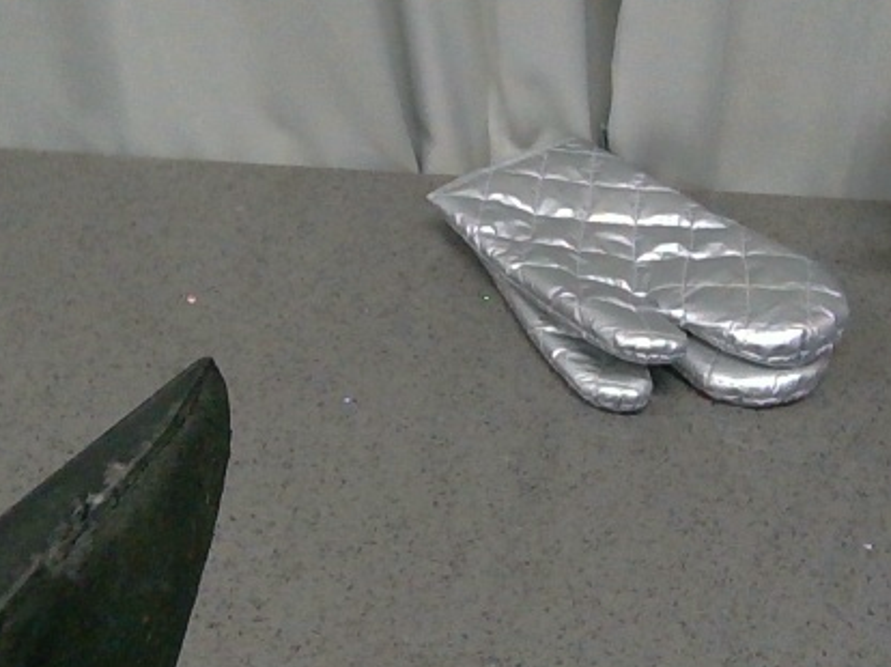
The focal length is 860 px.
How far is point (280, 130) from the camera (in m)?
0.69
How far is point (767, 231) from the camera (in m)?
0.65
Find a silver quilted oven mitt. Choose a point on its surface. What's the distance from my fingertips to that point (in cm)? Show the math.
Where the fingertips would meet: pixel (583, 377), depth ~ 10.2 cm
Silver quilted oven mitt: pixel (614, 252), depth ~ 56.6 cm
Ahead = object depth - fingertip depth = 56.6 - 10.2 = 46.4 cm
Right of the fingertips ~ 6.7 cm
Down from the fingertips ~ 0.2 cm
Distance = sqrt(ahead**2 + right**2 + down**2) = sqrt(46.4**2 + 6.7**2 + 0.2**2) = 46.9 cm
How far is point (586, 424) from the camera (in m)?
0.48
